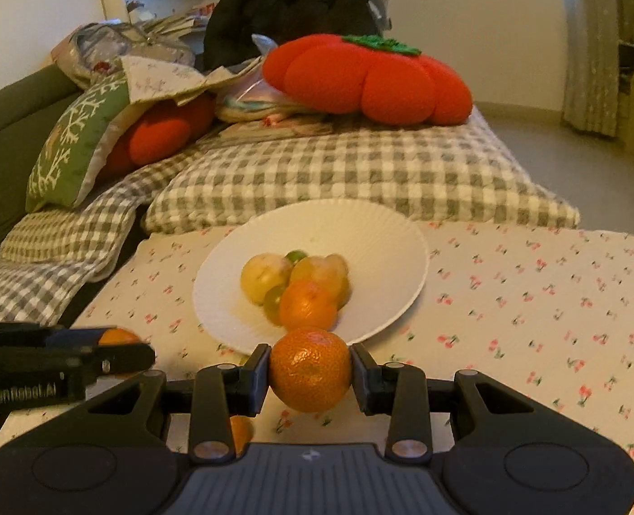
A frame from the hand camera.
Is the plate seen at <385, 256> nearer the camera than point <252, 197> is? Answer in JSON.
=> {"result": true}
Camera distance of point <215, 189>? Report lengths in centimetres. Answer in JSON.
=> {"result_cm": 44.1}
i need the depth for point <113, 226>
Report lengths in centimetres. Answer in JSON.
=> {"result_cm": 42.8}
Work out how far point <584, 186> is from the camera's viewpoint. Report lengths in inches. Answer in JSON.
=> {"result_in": 44.4}
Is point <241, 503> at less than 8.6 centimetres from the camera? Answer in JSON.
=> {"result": true}
